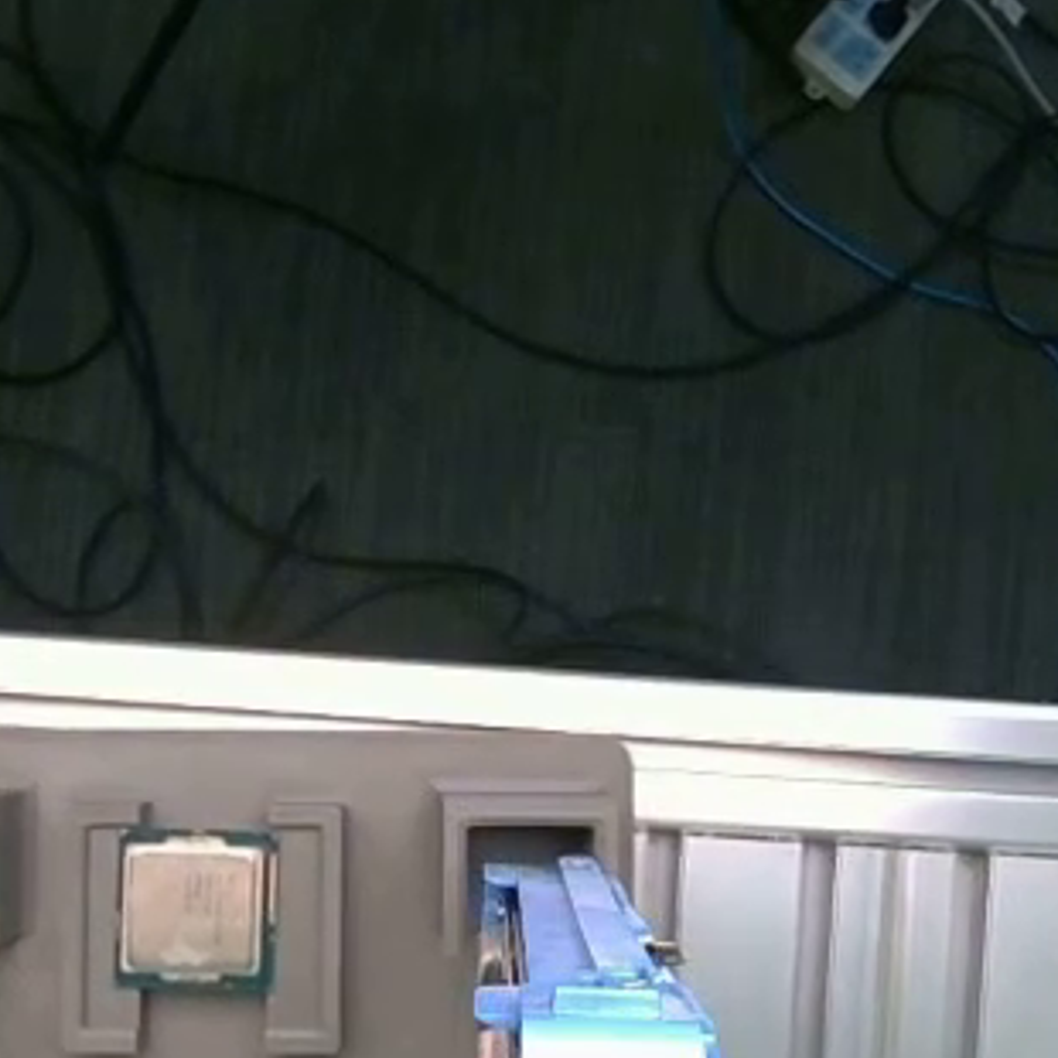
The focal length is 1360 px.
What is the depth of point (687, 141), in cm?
118.6
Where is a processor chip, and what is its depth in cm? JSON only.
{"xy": [196, 885], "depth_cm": 31.1}
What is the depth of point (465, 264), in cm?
117.7
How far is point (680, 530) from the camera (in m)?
1.175
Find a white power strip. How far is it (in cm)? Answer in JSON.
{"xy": [848, 56], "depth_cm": 117.8}
